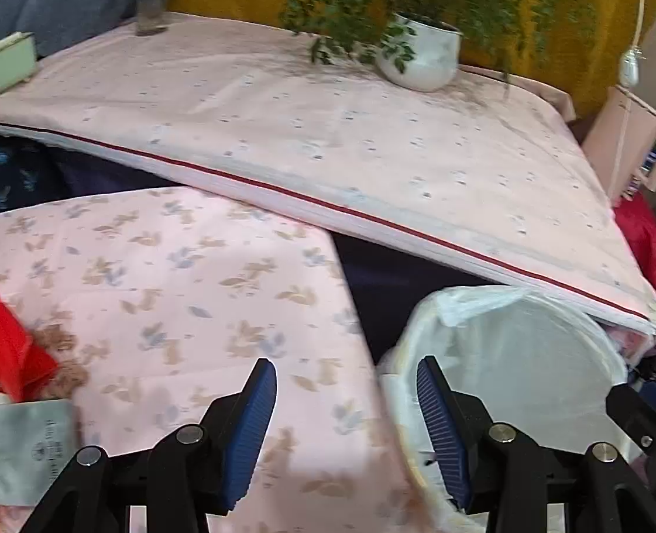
> Which has the larger depth value, the counter at pixel [180, 265] or the bin at pixel [519, 358]?
The bin.
> I want to know how far the spot at [404, 213] is from the camera. Use m.
0.347 meters.
> Estimate the camera's range to the spot at [453, 200]. Use m.
0.378 meters.
> depth of the spot at [511, 77]
Use m.
0.721 meters.
